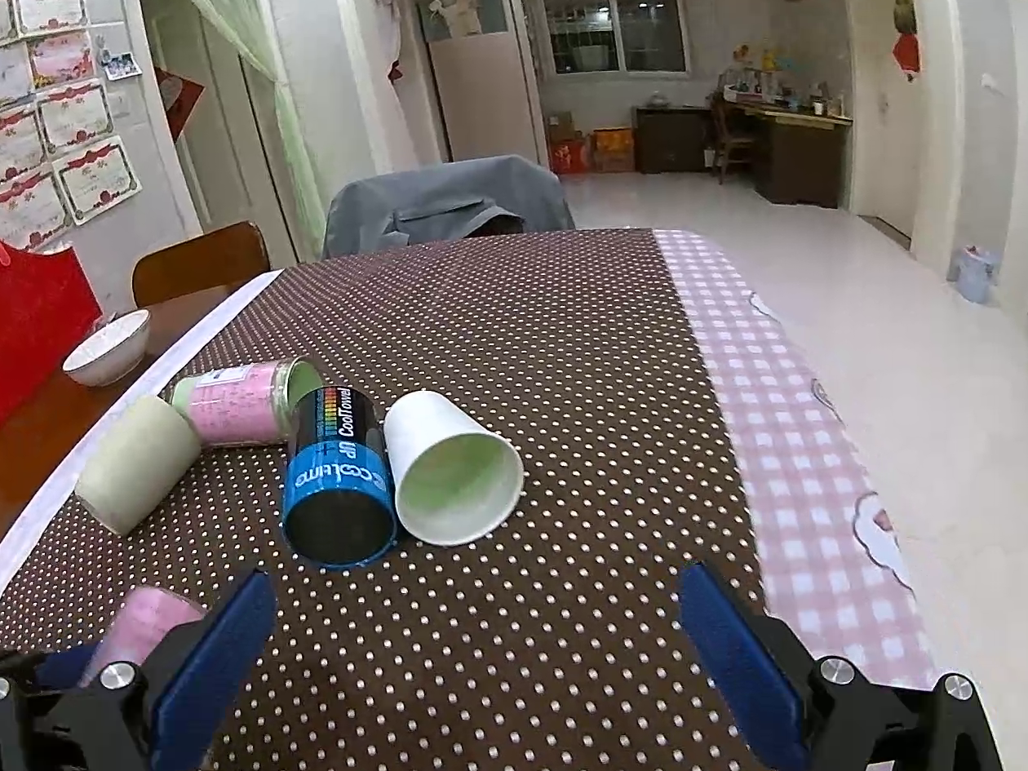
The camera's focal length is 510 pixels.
In a horizontally flipped copy of this photo, which side of the pink-labelled jar at 245,404 would the white cup at 458,477 be on: right or left?
A. left
B. right
Answer: A.
Suppose a calibration error shifted a marker from the white cup at 458,477 to the pink-labelled jar at 245,404. In which direction is the shift, left or right?
A. right
B. left
Answer: B.
